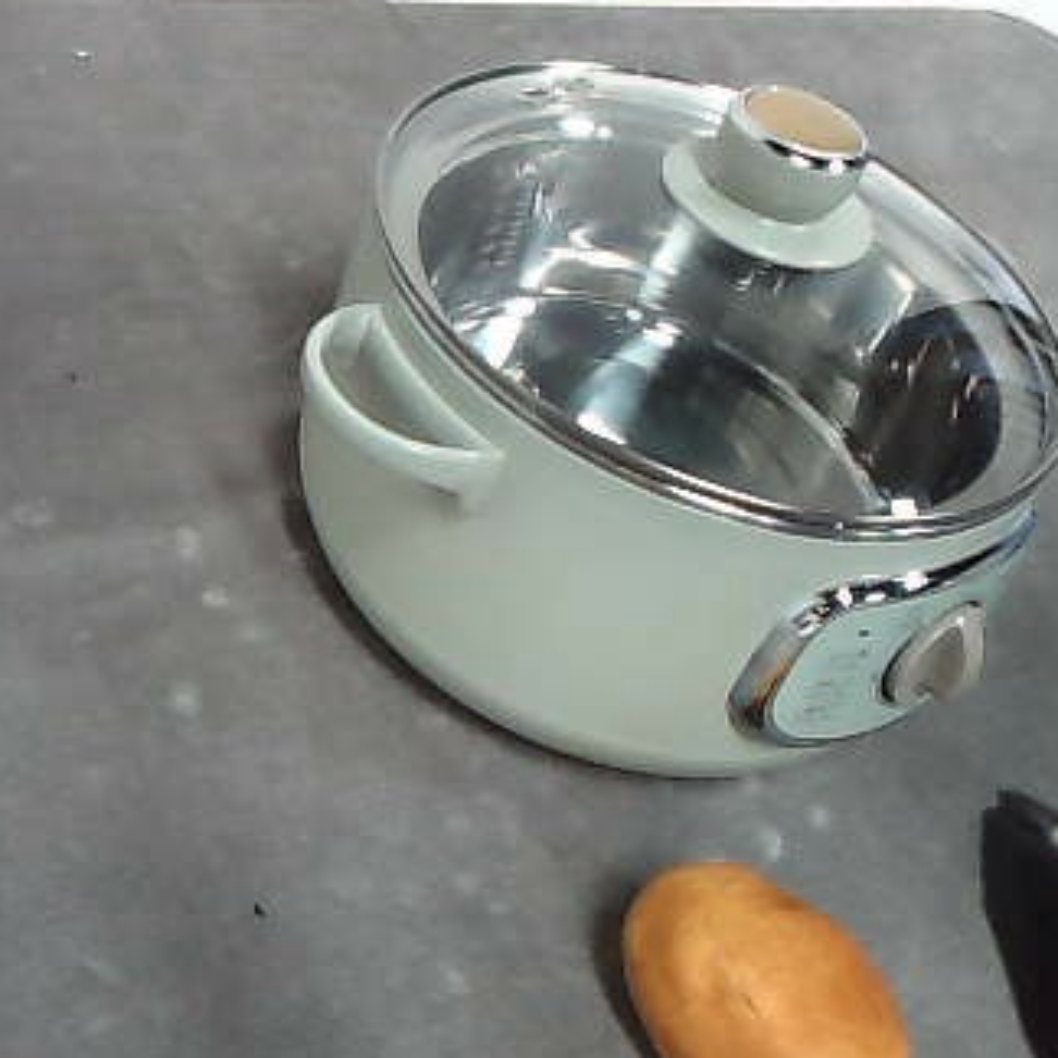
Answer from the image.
Find the true width of the pot. (in m)
0.227 meters
Could you work out the distance between the pot at (530, 586) and the potato at (762, 1013)? (in m)
0.135 meters
